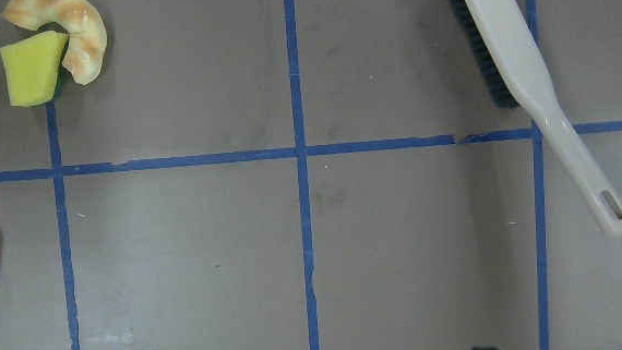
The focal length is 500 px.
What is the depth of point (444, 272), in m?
0.517
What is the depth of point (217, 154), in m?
0.506
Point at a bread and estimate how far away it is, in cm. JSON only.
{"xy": [71, 21], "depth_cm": 47.3}
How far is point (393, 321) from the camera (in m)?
0.521
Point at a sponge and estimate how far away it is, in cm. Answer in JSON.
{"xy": [34, 70], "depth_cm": 47.4}
